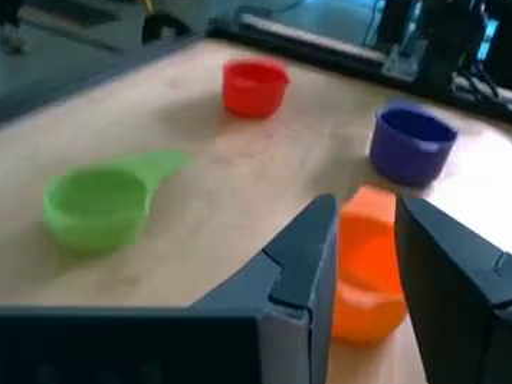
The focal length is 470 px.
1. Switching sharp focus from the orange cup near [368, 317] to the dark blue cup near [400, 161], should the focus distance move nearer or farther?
farther
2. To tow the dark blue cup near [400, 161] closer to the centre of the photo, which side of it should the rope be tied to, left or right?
left
